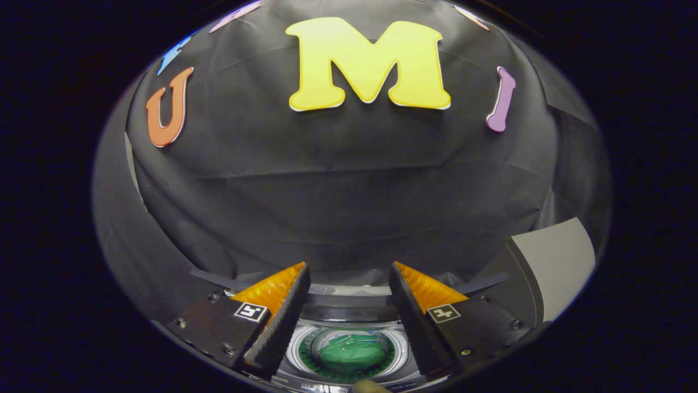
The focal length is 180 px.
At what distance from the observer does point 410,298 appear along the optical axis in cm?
8.9

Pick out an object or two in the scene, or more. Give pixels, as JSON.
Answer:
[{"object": "green garment", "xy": [351, 355]}, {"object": "washing machine", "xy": [349, 314]}, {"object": "round metal drum", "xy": [401, 352]}]

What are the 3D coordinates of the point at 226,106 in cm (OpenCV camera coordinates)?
(-32.0, -26.4, 28.8)

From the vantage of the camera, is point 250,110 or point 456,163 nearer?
point 250,110

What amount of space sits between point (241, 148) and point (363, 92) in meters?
0.335

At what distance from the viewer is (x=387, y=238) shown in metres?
0.611

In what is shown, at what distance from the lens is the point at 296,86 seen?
0.292m

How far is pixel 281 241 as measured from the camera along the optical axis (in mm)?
594

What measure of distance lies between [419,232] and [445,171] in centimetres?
28.2

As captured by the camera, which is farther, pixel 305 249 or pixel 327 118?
pixel 305 249

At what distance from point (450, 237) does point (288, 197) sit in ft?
2.118

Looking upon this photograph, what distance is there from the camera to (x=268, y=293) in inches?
3.51

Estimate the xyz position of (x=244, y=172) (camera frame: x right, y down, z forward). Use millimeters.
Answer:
(-300, -79, 410)

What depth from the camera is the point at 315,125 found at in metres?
0.356

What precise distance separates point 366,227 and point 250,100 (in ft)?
1.775

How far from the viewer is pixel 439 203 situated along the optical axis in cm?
52.7

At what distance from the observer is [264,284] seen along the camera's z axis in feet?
0.329

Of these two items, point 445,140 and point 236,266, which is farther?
point 236,266
